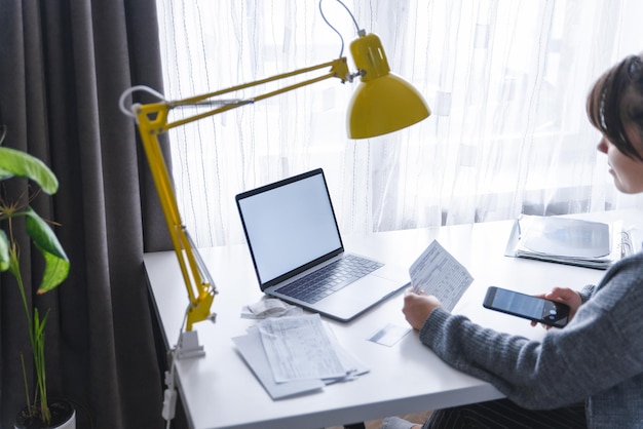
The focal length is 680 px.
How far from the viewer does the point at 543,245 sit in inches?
67.2

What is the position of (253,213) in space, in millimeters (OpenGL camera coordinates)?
(-146, 1, -1447)

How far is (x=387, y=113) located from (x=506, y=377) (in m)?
0.51

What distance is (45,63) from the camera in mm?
1530

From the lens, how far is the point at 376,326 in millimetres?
1331

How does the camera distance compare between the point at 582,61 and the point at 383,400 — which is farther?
the point at 582,61

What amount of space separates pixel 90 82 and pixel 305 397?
33.8 inches

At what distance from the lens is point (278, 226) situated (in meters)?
1.50

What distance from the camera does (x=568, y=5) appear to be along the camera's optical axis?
6.44ft

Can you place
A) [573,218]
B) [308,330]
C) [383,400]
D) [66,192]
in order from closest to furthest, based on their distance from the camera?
[383,400] → [308,330] → [66,192] → [573,218]

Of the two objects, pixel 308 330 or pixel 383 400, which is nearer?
pixel 383 400

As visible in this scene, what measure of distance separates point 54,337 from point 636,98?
4.48 ft

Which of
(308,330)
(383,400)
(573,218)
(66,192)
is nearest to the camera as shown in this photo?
(383,400)

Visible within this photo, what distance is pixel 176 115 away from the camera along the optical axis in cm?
170

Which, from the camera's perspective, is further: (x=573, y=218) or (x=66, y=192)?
(x=573, y=218)

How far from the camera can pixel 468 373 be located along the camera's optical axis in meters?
1.16

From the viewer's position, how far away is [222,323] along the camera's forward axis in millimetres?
1345

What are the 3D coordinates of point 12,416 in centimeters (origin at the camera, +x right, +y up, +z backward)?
(-75, -49, -164)

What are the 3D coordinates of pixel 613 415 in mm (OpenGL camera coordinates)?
(486, -334, -1130)

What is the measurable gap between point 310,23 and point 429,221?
68 centimetres

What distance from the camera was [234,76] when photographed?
172cm

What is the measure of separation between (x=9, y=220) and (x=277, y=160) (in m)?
0.67

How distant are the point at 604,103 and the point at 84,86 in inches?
41.8
